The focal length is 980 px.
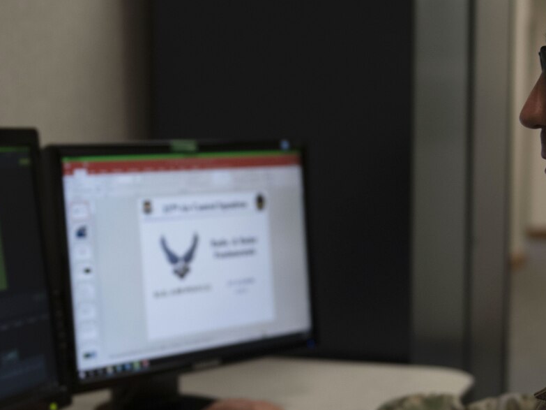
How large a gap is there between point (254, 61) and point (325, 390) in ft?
2.36

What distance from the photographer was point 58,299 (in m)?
1.32

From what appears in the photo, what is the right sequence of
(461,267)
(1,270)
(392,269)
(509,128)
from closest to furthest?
(1,270) < (392,269) < (461,267) < (509,128)

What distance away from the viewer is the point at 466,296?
7.96ft

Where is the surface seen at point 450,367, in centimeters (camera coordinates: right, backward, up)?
(42, -231, -39)

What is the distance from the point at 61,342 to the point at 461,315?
134 cm

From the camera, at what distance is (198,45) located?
2080mm

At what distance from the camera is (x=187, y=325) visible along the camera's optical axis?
1.49 meters

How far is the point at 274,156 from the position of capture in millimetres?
1658

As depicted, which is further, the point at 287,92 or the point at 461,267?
the point at 461,267

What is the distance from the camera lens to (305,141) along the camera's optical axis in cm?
186

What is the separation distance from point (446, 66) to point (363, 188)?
41cm

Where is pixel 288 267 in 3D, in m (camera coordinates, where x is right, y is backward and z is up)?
(0.03, -1.66, -0.11)

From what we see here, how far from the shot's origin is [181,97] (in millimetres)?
2103

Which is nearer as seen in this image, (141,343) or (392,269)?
(141,343)

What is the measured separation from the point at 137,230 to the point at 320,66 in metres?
0.71

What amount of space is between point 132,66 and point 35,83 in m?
0.36

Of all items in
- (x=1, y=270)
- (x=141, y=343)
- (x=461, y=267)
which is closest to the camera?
(x=1, y=270)

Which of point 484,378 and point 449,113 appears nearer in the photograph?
point 449,113

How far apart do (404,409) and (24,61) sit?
37.3 inches

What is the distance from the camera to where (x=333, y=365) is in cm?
191

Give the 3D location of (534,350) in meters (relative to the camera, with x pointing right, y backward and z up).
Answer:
(1.31, -4.92, -0.73)

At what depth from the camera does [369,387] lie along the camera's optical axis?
1720mm
